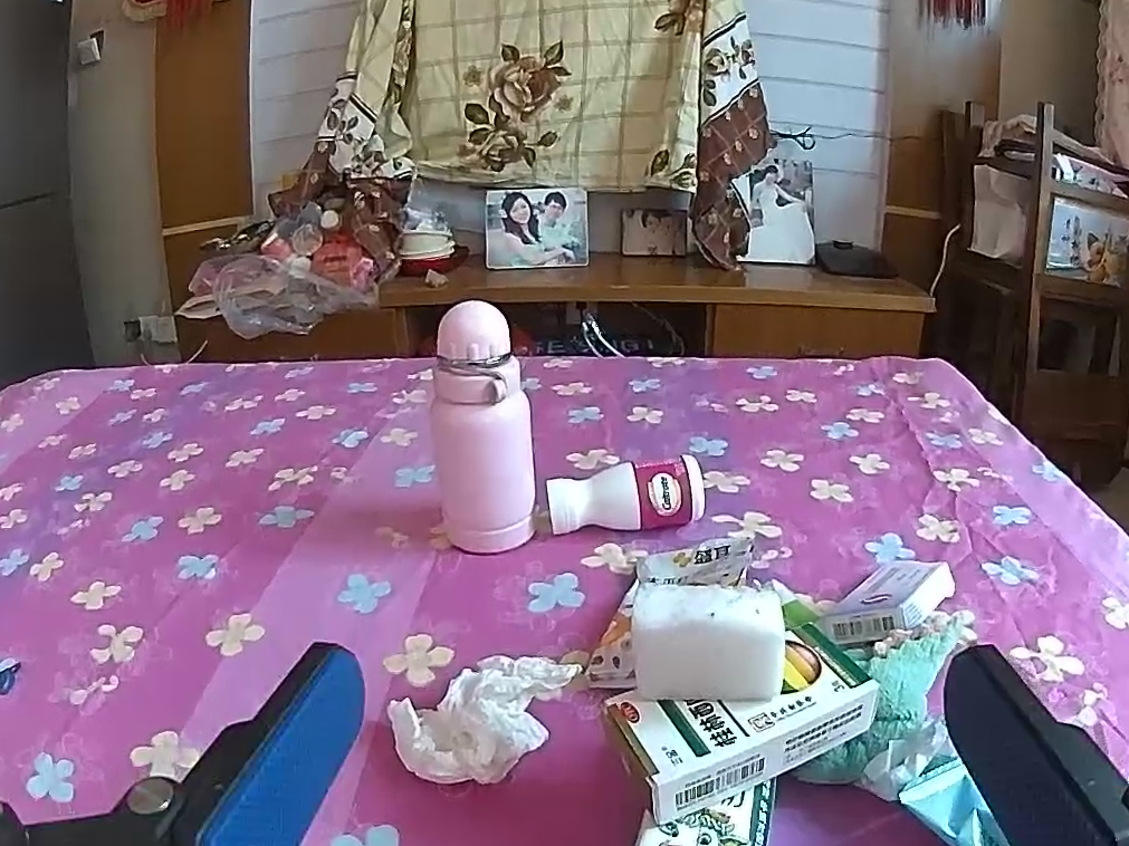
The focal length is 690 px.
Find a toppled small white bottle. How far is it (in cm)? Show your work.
Position in the image: (634, 496)
Opposite edges: (548, 507), (703, 488)
Size in pixels = √((703 - 548)² + (507 - 488)²) = 156 px
Real size ≈ 11.0 cm
Depth = focal length · real size / size in pixels = 690 · 11.0 / 156 = 48.7 cm
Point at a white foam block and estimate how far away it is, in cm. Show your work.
Position in the image: (702, 642)
Opposite edges: (632, 642), (784, 644)
Size in pixels = √((784 - 632)² + (644 - 642)²) = 152 px
Real size ≈ 5.8 cm
Depth = focal length · real size / size in pixels = 690 · 5.8 / 152 = 26.3 cm
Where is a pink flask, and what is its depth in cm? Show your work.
Position in the image: (485, 480)
Opposite edges: (471, 300), (490, 553)
Size in pixels = √((490 - 471)² + (553 - 300)²) = 254 px
Real size ≈ 17.3 cm
Depth = focal length · real size / size in pixels = 690 · 17.3 / 254 = 47.0 cm
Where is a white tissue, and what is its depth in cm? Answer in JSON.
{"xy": [479, 732], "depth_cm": 28.7}
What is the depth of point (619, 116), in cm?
152.6
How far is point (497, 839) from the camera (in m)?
0.27
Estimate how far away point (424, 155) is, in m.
1.55
